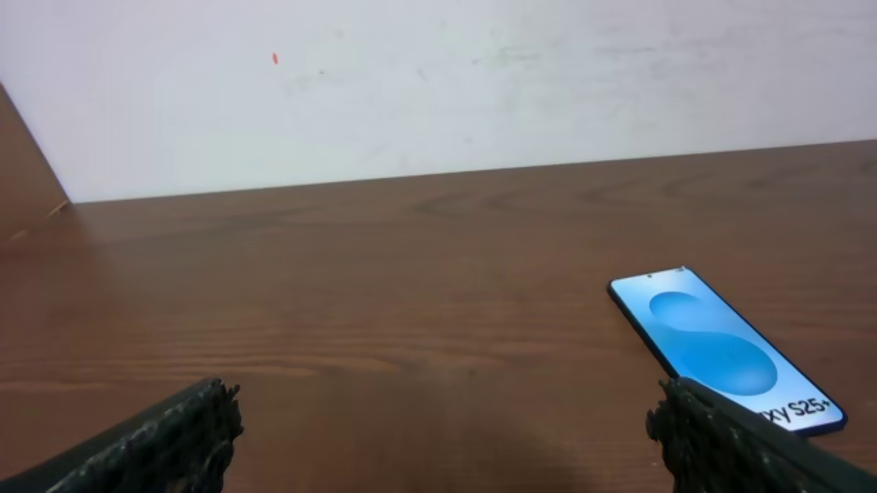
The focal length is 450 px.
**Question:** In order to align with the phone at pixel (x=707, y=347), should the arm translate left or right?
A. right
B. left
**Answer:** A

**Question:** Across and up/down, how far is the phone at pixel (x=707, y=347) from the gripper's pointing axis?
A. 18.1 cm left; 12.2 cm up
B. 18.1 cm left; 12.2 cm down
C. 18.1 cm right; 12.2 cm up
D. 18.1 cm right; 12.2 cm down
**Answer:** D

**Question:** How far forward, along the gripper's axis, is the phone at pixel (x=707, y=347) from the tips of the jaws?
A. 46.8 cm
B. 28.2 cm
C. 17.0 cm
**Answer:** C

